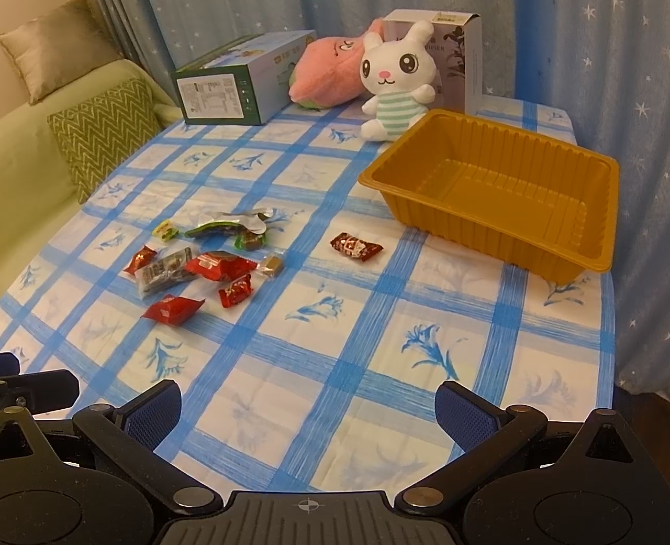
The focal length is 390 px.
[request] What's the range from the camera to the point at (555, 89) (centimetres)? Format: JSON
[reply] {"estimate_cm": 64.2}
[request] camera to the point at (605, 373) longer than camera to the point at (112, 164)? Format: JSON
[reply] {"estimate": false}
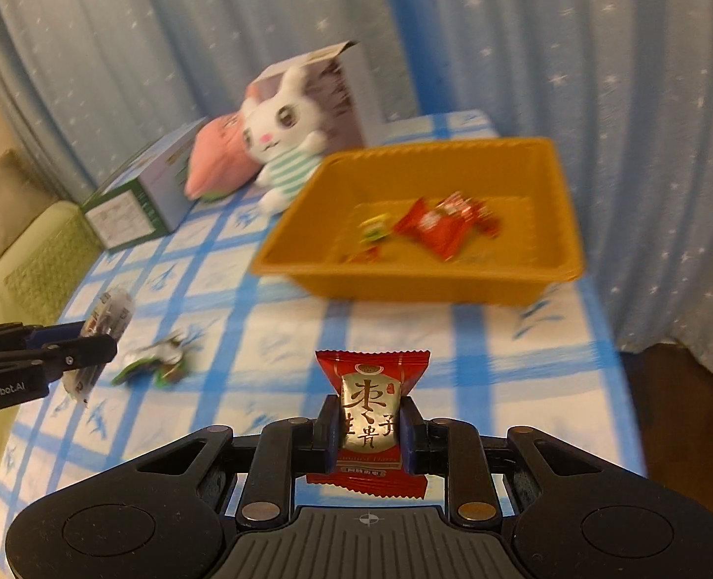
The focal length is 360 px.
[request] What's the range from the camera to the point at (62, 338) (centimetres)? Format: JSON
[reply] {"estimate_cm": 20.4}
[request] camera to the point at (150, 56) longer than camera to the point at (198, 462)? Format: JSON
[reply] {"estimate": true}
